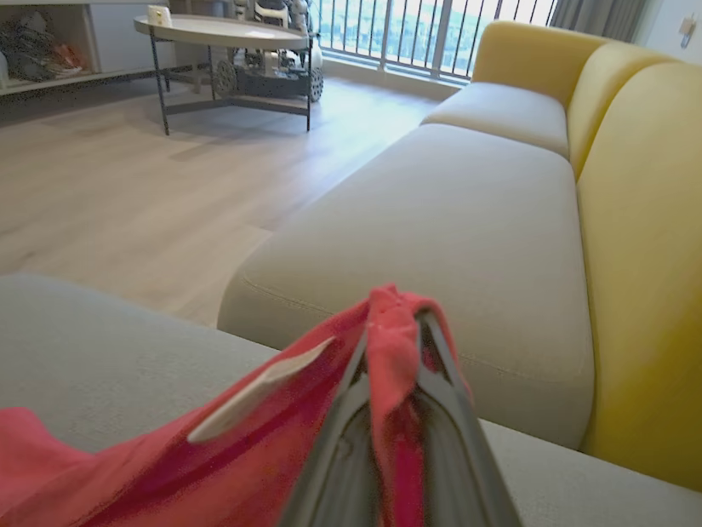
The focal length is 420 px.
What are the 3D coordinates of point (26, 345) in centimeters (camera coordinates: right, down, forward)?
(-32.1, 8.1, 44.8)

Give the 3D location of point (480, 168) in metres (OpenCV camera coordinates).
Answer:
(0.329, -0.240, 1.040)

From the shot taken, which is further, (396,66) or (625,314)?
(396,66)

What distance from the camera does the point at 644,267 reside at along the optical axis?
528 mm

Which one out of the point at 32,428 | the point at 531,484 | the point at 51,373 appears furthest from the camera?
the point at 51,373

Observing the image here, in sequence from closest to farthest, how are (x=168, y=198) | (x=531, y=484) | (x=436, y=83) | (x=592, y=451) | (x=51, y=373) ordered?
(x=531, y=484), (x=51, y=373), (x=592, y=451), (x=168, y=198), (x=436, y=83)

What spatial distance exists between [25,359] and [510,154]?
1.120 metres

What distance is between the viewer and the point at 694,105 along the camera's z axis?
23.02 inches

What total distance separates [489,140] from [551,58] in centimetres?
113.8

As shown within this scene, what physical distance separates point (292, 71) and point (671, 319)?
101.61 inches

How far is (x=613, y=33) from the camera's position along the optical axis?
2399mm

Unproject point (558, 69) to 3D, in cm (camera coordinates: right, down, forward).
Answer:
(103.3, -96.6, 197.6)

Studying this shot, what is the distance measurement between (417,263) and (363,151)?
1.456 meters

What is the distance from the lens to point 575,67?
6.316 ft

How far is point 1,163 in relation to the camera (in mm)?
1610

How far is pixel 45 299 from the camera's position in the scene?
523mm

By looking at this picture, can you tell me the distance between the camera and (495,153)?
3.764 ft

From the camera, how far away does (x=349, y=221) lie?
2.468ft

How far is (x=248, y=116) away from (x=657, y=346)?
221.7 centimetres

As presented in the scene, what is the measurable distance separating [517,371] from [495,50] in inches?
83.26

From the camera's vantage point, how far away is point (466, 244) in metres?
0.717

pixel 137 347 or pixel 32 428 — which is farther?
pixel 137 347

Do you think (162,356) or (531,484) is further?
(162,356)
